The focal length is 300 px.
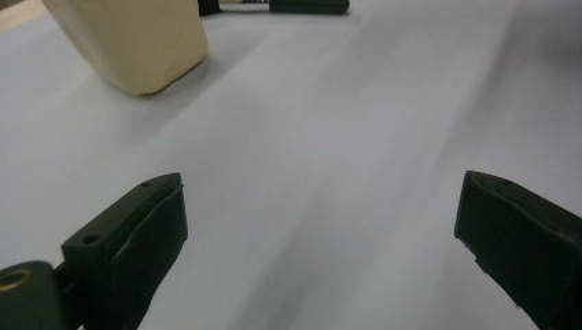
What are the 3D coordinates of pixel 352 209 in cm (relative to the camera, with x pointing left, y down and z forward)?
(-3.6, 2.7, 18.0)

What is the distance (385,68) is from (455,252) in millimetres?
160

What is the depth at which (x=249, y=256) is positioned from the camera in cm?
16.5

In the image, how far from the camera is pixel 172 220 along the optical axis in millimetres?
82

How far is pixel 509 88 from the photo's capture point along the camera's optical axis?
0.239 metres

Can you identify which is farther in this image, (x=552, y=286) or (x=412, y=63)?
(x=412, y=63)

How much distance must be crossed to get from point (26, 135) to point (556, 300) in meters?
0.296

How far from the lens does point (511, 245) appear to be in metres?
0.072

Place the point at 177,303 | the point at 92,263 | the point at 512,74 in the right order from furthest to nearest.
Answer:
the point at 512,74 → the point at 177,303 → the point at 92,263

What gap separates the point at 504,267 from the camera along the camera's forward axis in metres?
0.075

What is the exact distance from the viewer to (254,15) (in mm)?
301

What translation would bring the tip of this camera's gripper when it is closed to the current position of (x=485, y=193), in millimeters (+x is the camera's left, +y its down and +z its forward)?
(-42, 0, -35)

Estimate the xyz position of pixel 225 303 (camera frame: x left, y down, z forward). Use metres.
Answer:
(0.034, 0.071, 0.151)

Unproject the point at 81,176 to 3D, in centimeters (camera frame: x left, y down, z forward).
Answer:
(13.9, 0.8, 19.5)

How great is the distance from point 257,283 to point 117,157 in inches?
5.16

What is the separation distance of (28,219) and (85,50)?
0.121 metres

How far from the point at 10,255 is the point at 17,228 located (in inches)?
0.63

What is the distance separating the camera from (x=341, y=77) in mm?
248

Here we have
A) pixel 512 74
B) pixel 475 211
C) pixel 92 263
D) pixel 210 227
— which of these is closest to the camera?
pixel 92 263

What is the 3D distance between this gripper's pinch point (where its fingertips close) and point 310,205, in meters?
0.071

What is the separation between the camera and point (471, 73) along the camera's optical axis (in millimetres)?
251

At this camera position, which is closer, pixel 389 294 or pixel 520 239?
pixel 520 239

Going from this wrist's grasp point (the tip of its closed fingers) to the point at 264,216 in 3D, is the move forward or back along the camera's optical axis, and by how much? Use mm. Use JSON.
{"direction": "forward", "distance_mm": 64}

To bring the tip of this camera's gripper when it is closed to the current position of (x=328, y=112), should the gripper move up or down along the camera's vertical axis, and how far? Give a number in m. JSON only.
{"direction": "up", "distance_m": 0.047}

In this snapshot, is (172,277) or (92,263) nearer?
(92,263)

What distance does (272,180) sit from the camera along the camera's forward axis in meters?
0.192

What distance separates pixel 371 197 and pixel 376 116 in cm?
7.0
